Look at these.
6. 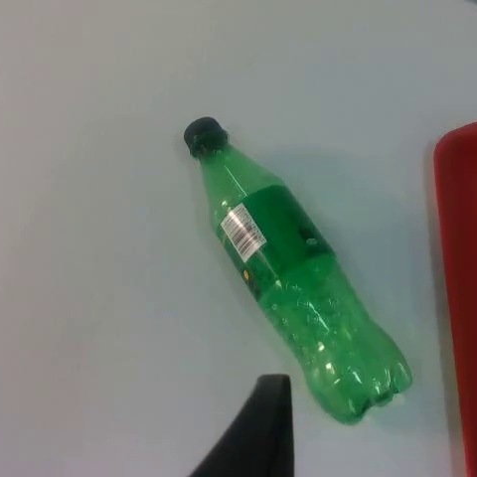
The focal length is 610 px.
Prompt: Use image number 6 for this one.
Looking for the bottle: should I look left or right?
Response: Right

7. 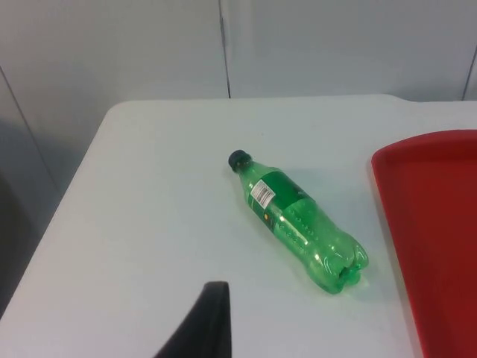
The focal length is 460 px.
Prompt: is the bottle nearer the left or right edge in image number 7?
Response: Right

